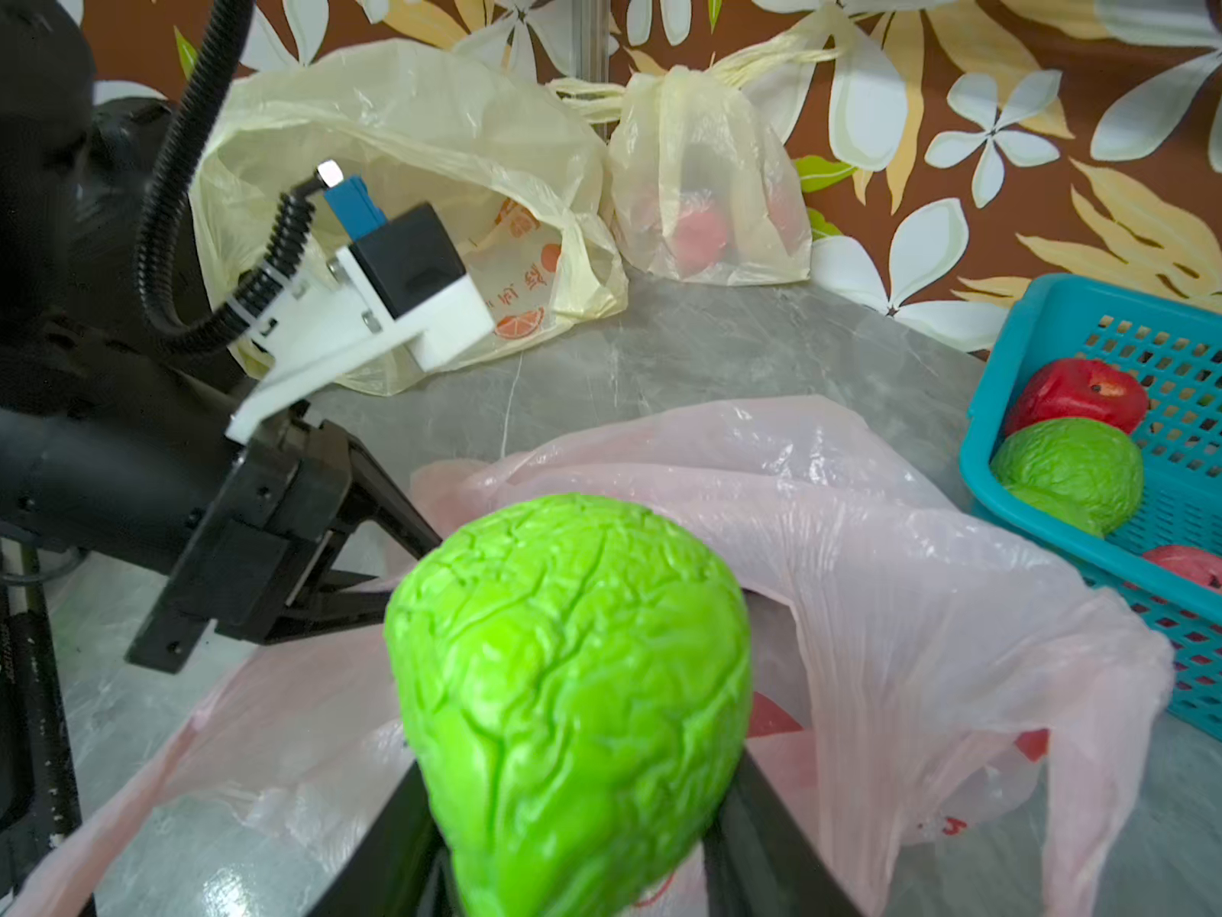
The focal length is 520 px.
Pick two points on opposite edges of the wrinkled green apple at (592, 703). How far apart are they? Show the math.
Physical size ≈ 5.0 cm
Opposite edges: (408, 742), (750, 670)
Size in pixels = √((750 − 408)² + (742 − 670)²) = 349 px
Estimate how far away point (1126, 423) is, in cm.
34.3
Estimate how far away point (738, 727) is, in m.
0.075
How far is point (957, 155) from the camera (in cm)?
46.0
